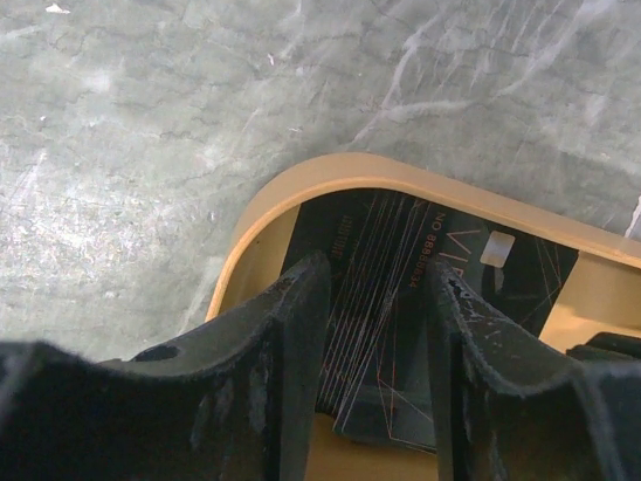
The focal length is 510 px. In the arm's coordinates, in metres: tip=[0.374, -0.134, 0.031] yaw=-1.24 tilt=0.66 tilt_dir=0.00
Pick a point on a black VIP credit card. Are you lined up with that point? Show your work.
Black VIP credit card: pixel (381, 229)
Going straight down, the gripper lands at: (372, 256)
Error right in the image ≈ 0.003 m
Error up in the image ≈ 0.009 m
Image right, in the arm's axes = (cos(yaw), sin(yaw)) = (cos(-1.24), sin(-1.24)) = (0.325, -0.946)
Image up, in the arm's axes = (-sin(yaw), cos(yaw)) = (0.946, 0.325)
Move = error right · image right + error up · image up = 0.003 · (0.325, -0.946) + 0.009 · (0.946, 0.325) = (0.009, 0.000) m
Target = tip + move = (0.374, -0.134) + (0.009, 0.000) = (0.383, -0.134) m
Length of the move = √(0.009² + 0.000²) = 0.009 m
Lined up (within 0.02 m)? 0.009 < 0.02, so yes
